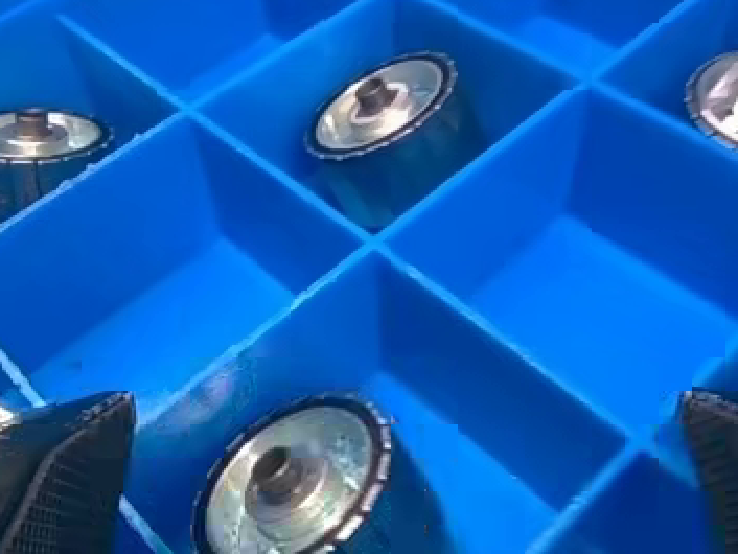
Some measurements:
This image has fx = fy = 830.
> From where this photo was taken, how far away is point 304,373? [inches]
about 5.4 inches
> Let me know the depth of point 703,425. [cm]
about 9.9 centimeters
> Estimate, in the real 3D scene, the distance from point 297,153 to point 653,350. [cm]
about 8.3 centimeters
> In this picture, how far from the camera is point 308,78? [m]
about 0.174 meters
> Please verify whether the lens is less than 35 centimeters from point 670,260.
yes
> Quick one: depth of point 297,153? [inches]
about 7.1 inches
